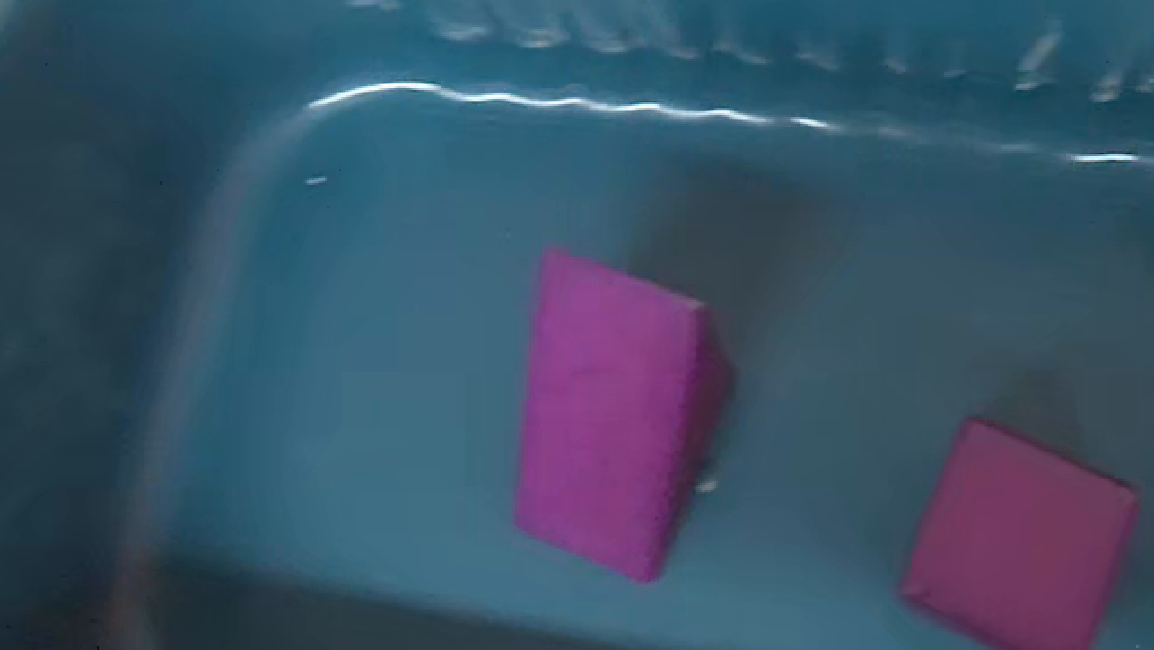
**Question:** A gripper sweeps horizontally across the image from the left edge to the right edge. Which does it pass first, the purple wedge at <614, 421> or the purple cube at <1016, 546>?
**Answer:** the purple wedge

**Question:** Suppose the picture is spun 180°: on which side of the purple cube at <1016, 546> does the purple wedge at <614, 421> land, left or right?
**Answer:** right

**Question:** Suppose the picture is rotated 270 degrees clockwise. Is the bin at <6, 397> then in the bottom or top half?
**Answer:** bottom

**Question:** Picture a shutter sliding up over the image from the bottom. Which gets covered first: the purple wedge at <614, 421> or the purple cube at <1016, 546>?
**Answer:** the purple cube

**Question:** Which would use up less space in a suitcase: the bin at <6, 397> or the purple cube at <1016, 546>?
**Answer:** the purple cube

